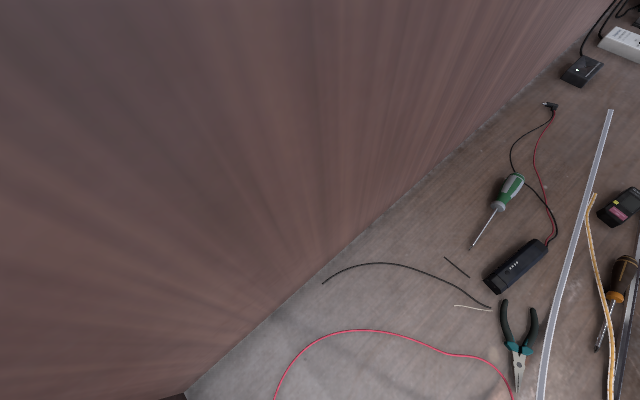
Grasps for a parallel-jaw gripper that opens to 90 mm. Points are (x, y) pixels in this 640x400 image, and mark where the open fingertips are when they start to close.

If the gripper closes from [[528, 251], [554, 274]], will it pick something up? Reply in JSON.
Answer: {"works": false, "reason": "finger_hits_object"}

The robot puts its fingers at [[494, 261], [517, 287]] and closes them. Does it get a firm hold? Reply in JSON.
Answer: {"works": true}

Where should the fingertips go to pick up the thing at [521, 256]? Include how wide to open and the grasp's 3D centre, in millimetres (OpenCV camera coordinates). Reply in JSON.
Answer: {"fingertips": [[501, 254], [527, 278]], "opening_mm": 58, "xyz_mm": [380, 130, 545]}

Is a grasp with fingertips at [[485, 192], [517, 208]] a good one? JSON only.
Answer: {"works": true}

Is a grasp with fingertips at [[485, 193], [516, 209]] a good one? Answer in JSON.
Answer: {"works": true}

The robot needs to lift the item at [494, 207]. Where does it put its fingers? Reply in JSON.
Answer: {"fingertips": [[486, 194], [515, 208]]}

